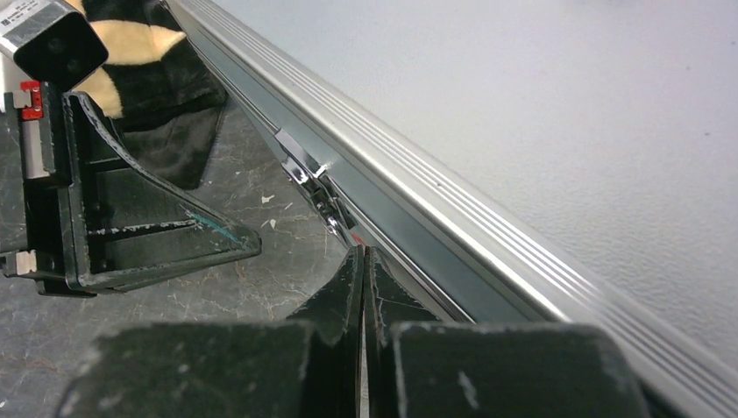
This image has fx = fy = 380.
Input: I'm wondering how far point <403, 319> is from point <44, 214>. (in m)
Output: Somewhere around 0.182 m.
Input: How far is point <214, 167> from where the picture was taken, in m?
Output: It's roughly 0.334 m from the lens.
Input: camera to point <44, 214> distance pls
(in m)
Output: 0.171 m or so.
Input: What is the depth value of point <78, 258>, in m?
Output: Around 0.171 m.
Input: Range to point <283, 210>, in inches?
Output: The depth is 11.2 in.
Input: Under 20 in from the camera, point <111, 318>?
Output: yes
